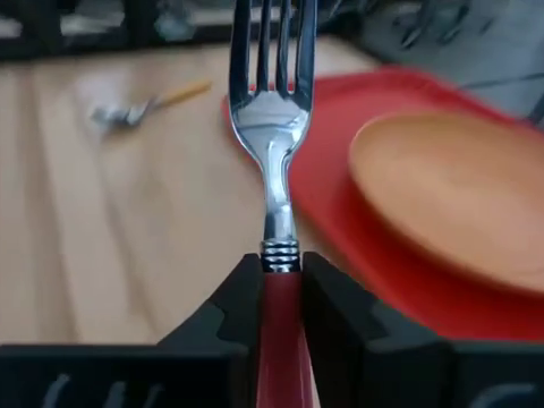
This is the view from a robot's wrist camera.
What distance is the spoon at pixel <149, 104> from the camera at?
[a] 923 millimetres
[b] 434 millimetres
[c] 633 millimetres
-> [b]
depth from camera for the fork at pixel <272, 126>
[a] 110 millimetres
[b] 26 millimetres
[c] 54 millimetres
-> [a]
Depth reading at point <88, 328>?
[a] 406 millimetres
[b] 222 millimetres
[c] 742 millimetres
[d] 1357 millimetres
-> [b]
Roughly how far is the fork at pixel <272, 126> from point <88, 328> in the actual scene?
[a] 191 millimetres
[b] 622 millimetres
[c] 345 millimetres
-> [a]
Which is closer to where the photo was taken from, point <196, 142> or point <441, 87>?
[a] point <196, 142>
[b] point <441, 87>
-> [a]
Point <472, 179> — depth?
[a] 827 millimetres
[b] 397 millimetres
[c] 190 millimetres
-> [b]
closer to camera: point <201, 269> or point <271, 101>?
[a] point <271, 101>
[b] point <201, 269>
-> [a]
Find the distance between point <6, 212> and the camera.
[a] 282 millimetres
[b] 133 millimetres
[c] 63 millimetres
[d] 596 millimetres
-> [a]
